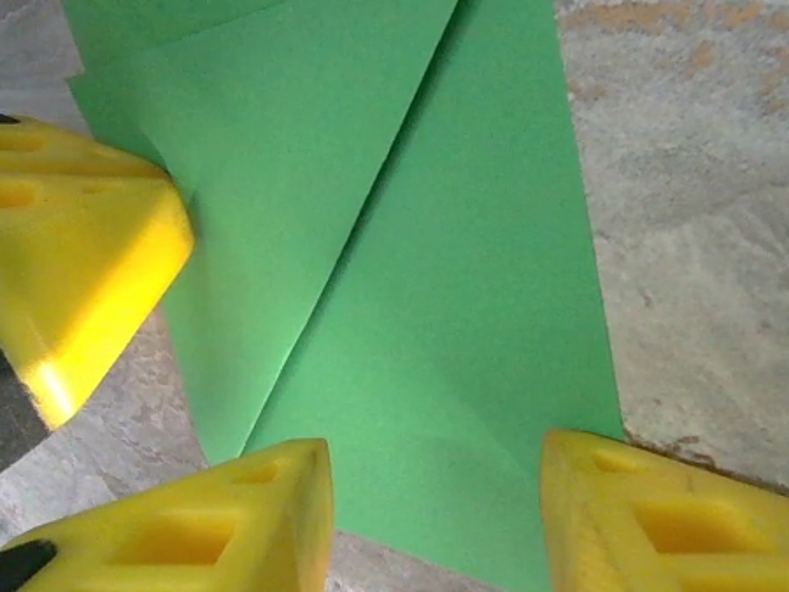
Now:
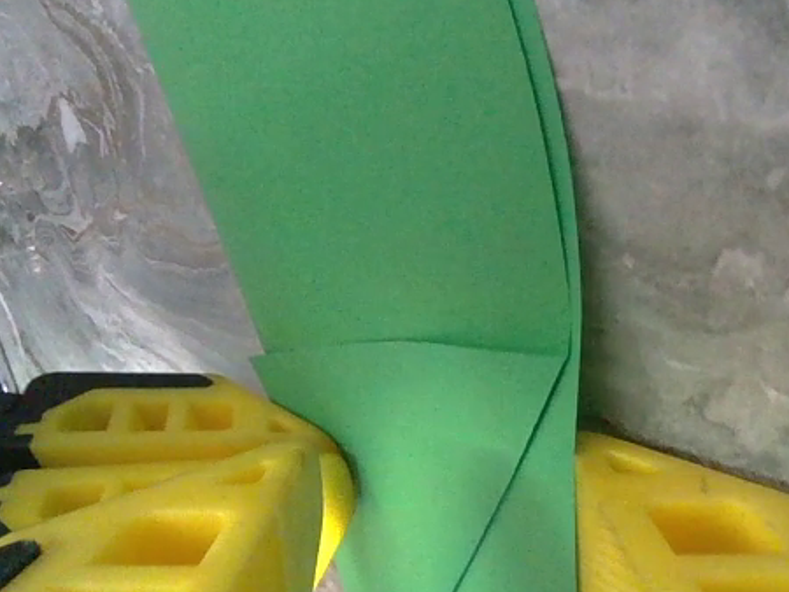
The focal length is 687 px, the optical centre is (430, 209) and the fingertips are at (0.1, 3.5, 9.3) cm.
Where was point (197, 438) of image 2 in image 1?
out of view
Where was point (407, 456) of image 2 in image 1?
[261, 163]
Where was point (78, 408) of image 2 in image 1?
out of view
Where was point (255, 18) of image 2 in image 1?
out of view
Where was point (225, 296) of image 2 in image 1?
[41, 39]
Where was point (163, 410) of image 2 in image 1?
out of view
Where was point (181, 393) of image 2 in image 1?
out of view
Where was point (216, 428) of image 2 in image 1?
[16, 150]
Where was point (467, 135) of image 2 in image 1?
out of view
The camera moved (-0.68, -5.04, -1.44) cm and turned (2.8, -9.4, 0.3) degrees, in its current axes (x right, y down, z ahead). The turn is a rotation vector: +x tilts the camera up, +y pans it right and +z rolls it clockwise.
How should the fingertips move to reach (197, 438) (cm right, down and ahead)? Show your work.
Same point in image 1: out of view, so can't triangulate
Depth ≈ 14.1 cm
Right of the camera = (x - centre x) · depth / focal length = (197 - 430) · 14.1 / 687 = -4.8 cm
Down from the camera = (y - centre y) · depth / focal length = (438 - 209) · 14.1 / 687 = 4.7 cm
Offset = (right, down, depth) - fingertips = (-4.8, 4.7, 14.1) - (0.1, 3.5, 9.3) = (-4.9, 1.2, 4.8) cm
Would the fingertips close on that exact spot? no
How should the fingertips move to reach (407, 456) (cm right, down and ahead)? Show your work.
Same point in image 1: (261, 163)
Lens distortion: small
With the camera's turn undone = (261, 163) rotated by (-2.8, 9.4, -0.3) degrees = (377, 198)
Shift in y = 198 - 456 = -258 px
Pixels from centre = 198 - 209 = -11 px
Depth = (focal length · move down - pixels from centre · move ahead) / shift = (687 · (-5.04) - (-11) · (-1.44)) / (-258) = (-3462.48 - 15.84) / (-258) = -3478.32 / (-258) = 13.5 cm
Right of the camera = (x - centre x) · depth / focal length = (407 - 430) · 13.5 / 687 = -0.5 cm
Down from the camera = (y - centre y) · depth / focal length = (456 - 209) · 13.5 / 687 = 4.9 cm
Offset = (right, down, depth) - fingertips = (-0.5, 4.9, 13.5) - (0.1, 3.5, 9.3) = (-0.6, 1.4, 4.2) cm
Would the fingertips close on that exact spot? no
